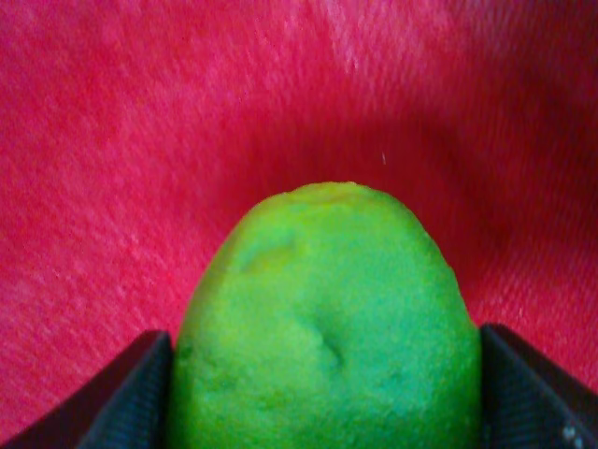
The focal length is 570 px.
(1) At what distance from the camera does the spot at pixel [452, 321] appear?
A: 102mm B: 222mm
Solution: A
(2) At what distance from the camera does the spot at pixel [417, 343] appear?
A: 54mm B: 96mm
Solution: B
(3) At what distance from the camera does the spot at pixel [253, 331] appear?
A: 95mm B: 215mm C: 143mm
Solution: A
(4) At what distance from the camera does the spot at pixel [348, 313] appear?
A: 96mm B: 32mm C: 55mm
Solution: A
(5) At what distance from the camera does the spot at pixel [131, 18] appear?
A: 488mm B: 284mm C: 166mm
Solution: C
(6) At what distance from the camera does the spot at pixel [210, 90] appear?
A: 470mm B: 784mm C: 169mm D: 281mm
Solution: C
(7) Kindly provide the distance between the spot at pixel [452, 321] and the spot at pixel [131, 18].
A: 59mm B: 125mm
Solution: B
(8) does the spot at pixel [548, 312] exceed 96mm in distance from the camera
A: No B: Yes
Solution: B
